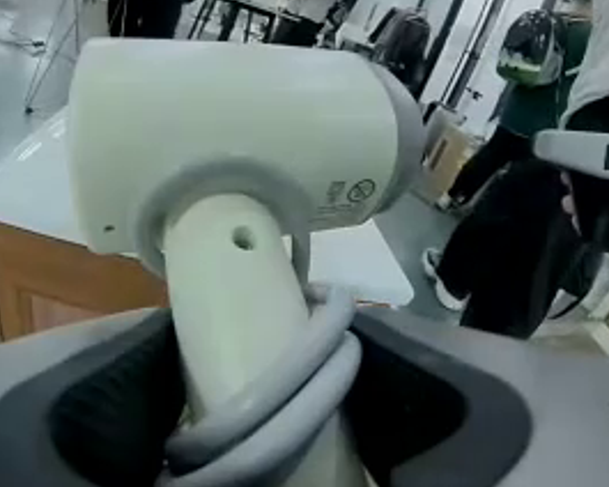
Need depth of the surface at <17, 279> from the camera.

approx. 0.371 m

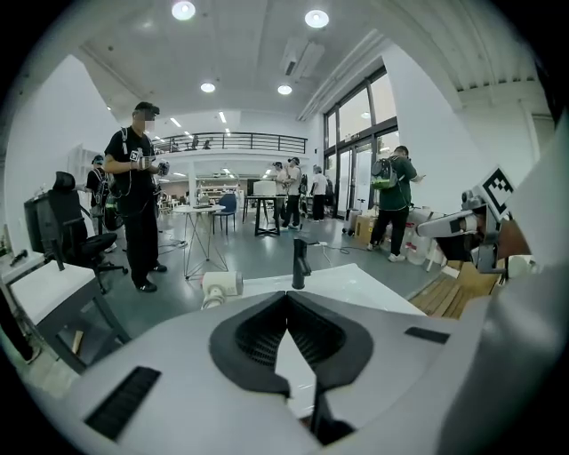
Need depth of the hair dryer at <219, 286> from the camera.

approx. 0.334 m

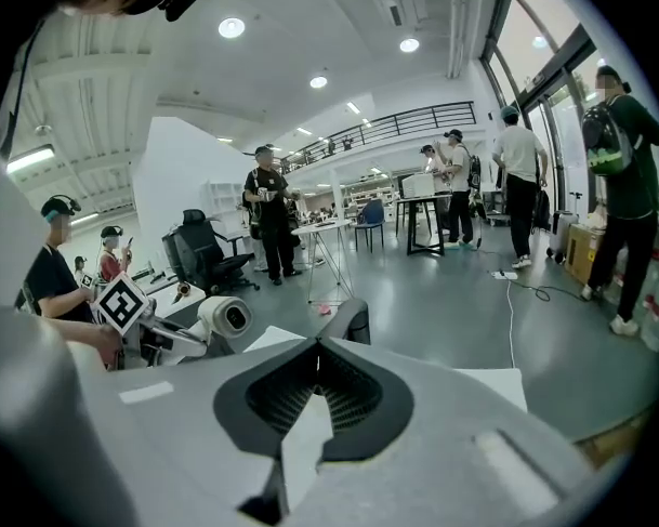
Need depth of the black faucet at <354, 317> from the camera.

approx. 0.194 m

